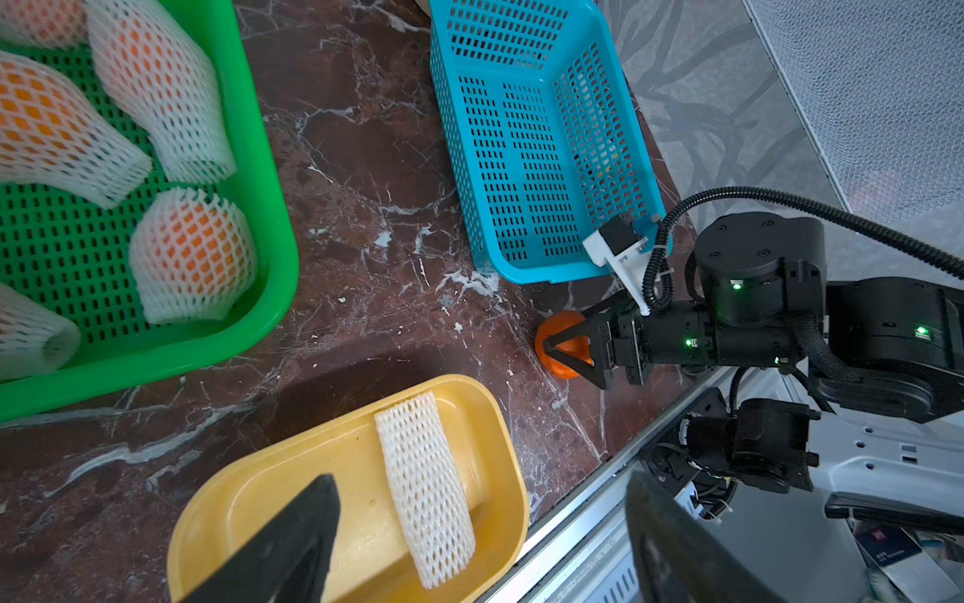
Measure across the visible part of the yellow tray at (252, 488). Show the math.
Actual size ~ 24.1 cm
Edge pixels: (201, 488), (525, 488)
Size in pixels = 525 - 201 = 324 px
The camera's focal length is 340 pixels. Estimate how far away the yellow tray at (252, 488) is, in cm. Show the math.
Distance = focal length * actual size / size in pixels = 340 * 24.1 / 324 = 25.3 cm
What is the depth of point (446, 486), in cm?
30.1
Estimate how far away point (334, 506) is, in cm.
9.6
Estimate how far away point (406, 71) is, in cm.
43.8
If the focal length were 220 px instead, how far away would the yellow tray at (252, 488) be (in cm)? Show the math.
Distance = focal length * actual size / size in pixels = 220 * 24.1 / 324 = 16.4 cm
